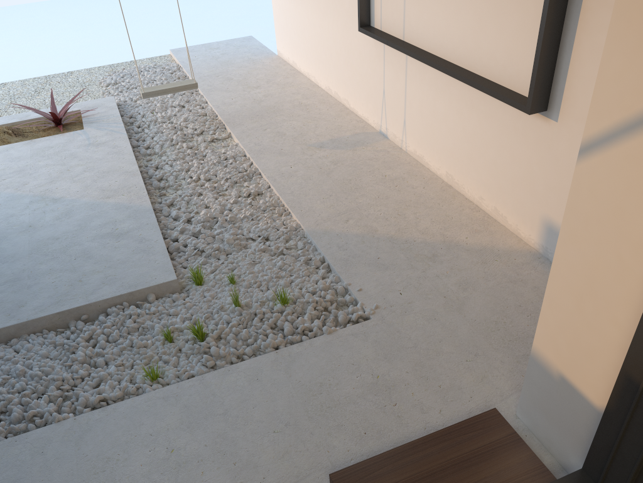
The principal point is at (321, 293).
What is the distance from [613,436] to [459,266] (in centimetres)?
148

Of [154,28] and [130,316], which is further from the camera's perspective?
[154,28]

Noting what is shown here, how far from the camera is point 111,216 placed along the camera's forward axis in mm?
3603

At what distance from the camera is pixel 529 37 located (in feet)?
8.79

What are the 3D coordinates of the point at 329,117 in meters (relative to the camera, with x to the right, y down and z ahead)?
(0.07, -1.53, 4.84)

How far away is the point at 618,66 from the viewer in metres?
1.34

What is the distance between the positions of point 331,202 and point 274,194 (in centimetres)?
45

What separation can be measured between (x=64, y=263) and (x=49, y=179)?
1.23 meters

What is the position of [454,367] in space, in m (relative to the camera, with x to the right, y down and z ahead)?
(0.59, 0.33, 2.46)

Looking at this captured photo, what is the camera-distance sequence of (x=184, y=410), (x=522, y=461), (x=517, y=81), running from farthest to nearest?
1. (x=517, y=81)
2. (x=184, y=410)
3. (x=522, y=461)

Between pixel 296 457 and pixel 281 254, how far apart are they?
4.85 feet

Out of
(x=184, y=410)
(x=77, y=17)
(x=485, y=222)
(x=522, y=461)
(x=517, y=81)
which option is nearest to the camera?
(x=522, y=461)

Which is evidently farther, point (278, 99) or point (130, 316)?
point (278, 99)

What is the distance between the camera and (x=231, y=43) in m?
6.97

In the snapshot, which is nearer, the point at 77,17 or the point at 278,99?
the point at 278,99

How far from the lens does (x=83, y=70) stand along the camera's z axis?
6648 mm

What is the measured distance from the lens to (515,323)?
2.66 meters

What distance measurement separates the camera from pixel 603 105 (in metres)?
1.42

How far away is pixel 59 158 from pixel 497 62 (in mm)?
3338

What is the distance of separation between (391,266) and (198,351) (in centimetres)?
115

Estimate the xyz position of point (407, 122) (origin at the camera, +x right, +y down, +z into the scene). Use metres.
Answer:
(0.63, -1.25, 4.06)

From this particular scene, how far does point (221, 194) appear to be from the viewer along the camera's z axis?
395 cm

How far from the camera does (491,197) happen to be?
337 cm
